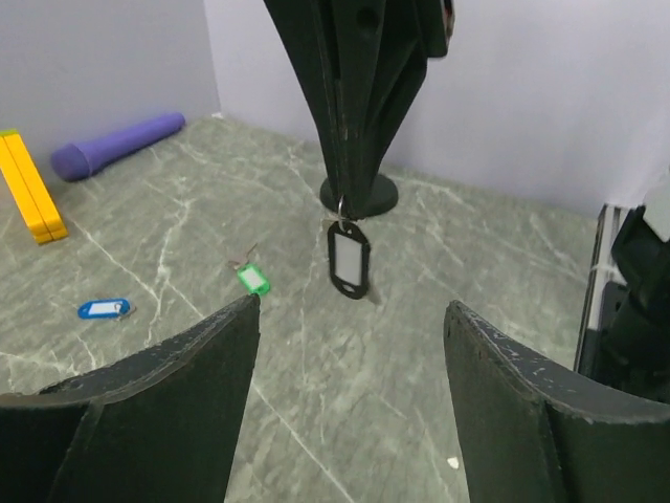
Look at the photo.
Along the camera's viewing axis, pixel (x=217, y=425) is 11.0 centimetres out.
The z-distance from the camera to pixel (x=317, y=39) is 16.1 centimetres.
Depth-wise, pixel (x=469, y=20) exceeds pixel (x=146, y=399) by 51.4 centimetres.
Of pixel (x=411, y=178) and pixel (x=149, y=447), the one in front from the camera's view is pixel (x=149, y=447).
